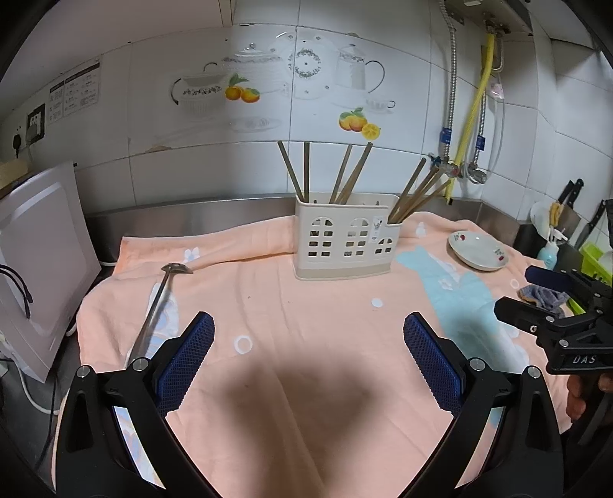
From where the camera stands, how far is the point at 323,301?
0.370 meters

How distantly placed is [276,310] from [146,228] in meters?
0.319

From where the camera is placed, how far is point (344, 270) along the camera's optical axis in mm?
420

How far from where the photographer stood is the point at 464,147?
492 millimetres

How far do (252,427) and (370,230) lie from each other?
33.6 centimetres

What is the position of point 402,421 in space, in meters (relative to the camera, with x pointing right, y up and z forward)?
(0.105, -0.194, 0.194)

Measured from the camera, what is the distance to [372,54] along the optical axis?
0.359m

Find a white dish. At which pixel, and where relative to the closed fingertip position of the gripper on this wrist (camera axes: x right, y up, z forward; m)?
[479,251], offset (0.469, 0.025, 0.395)

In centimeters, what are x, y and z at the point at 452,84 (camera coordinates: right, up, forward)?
(34.3, 38.9, 38.2)

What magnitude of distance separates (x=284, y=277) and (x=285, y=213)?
0.428 feet

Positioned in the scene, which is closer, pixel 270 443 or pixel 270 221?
pixel 270 443

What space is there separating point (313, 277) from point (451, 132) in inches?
18.95

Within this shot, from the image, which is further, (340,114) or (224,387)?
(340,114)

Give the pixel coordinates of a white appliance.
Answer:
(38, 261)

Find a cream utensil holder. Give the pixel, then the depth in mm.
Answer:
[345,238], 386 mm

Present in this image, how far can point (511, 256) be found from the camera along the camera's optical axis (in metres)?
0.457

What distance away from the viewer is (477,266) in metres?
0.457

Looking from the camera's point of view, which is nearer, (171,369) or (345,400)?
(171,369)

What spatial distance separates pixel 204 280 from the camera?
1.245 feet

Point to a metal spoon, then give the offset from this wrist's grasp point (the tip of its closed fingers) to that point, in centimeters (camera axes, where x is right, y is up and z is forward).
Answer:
(175, 268), offset (-22.8, 0.0, 22.6)

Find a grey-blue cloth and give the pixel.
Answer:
(544, 297)

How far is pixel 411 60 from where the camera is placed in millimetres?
376

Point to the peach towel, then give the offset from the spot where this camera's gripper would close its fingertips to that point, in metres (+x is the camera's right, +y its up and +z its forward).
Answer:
(307, 326), offset (-0.002, -0.076, 0.192)
